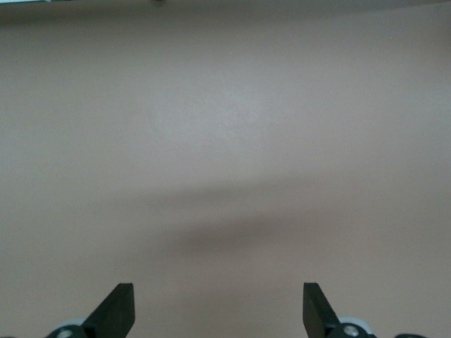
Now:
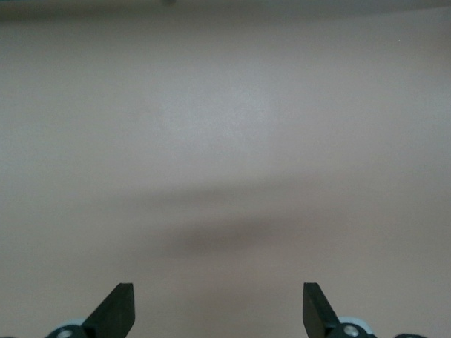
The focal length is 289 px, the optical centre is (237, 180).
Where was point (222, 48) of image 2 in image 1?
[205, 49]
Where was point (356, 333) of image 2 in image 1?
on the gripper
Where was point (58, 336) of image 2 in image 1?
on the gripper
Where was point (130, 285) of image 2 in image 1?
on the gripper
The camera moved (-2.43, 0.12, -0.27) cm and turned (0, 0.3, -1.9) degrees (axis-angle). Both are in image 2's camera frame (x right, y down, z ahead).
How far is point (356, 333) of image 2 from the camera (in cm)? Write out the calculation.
Same point in image 1: it moves with the camera, so can't triangulate
Depth ≈ 10.2 cm
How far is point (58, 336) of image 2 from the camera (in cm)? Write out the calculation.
Same point in image 1: it moves with the camera, so can't triangulate
Depth ≈ 10.1 cm
